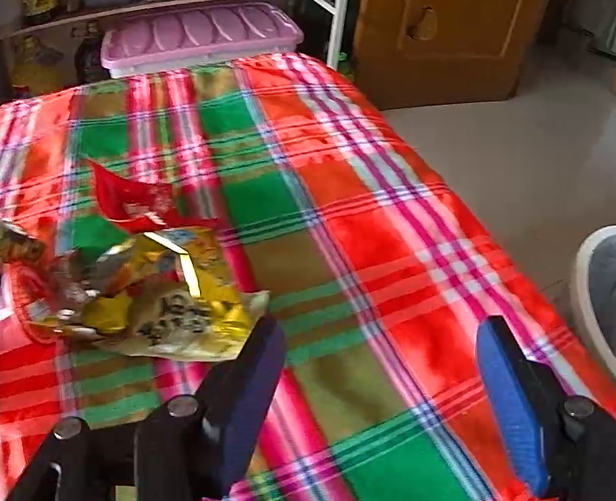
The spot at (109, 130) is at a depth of 0.31 m.
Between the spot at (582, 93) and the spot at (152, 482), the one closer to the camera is the spot at (152, 482).
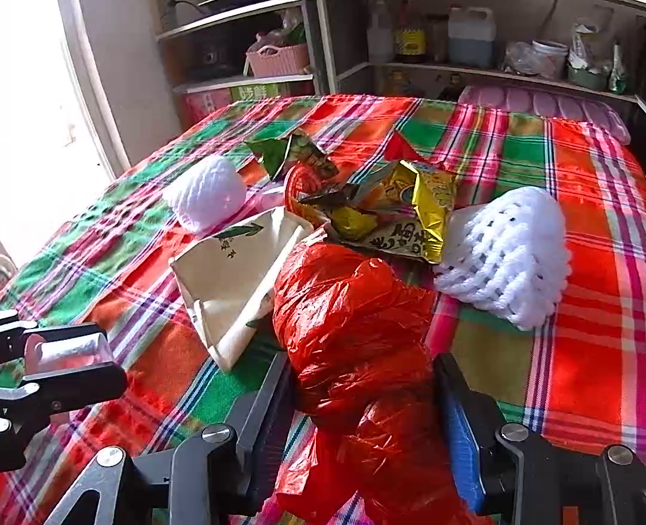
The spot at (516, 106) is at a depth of 0.91 m.
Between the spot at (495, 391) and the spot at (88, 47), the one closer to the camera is the spot at (495, 391).
